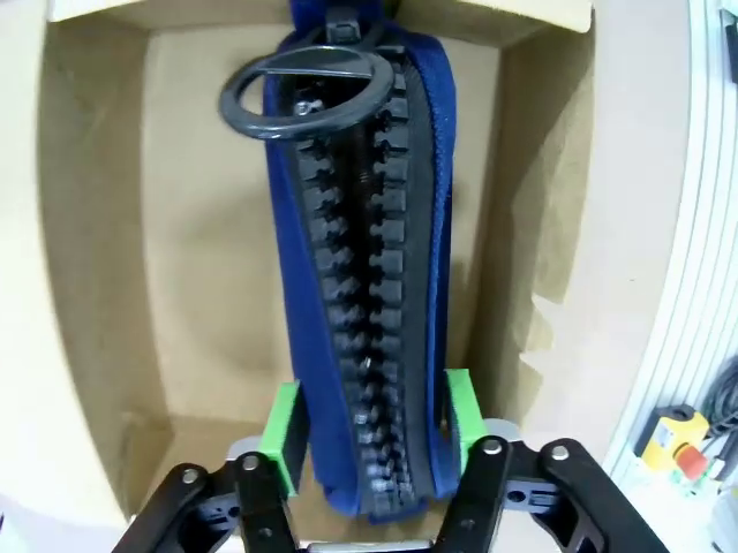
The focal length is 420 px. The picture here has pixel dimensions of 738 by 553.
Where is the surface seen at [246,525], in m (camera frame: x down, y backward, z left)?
(0.054, -0.079, 0.027)

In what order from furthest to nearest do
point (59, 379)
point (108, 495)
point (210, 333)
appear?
1. point (210, 333)
2. point (108, 495)
3. point (59, 379)

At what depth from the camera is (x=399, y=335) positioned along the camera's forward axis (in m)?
0.109

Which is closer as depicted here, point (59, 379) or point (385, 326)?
point (385, 326)

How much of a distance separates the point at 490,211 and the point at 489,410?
99 millimetres

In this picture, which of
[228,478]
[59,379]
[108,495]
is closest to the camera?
[228,478]

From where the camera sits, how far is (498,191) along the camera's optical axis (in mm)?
194

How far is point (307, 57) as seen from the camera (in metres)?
0.089

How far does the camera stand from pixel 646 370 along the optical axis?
423 mm

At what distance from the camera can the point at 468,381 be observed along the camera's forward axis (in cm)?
13.7

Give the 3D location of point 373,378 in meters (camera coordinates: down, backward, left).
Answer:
(0.027, -0.115, -0.001)

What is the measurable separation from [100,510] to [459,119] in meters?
0.265

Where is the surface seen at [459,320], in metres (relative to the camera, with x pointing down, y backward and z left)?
(0.021, -0.229, -0.050)

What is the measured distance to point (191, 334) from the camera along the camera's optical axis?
0.222m

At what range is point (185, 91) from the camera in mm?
178

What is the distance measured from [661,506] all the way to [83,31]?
736mm

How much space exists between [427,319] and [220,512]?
0.248 ft

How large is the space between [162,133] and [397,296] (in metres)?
0.158

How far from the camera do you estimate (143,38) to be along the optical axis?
0.522ft

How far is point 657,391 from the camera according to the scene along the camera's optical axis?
43.6 centimetres

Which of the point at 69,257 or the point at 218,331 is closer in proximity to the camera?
the point at 69,257

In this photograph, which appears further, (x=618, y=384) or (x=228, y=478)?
(x=618, y=384)

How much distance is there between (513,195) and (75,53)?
189 millimetres
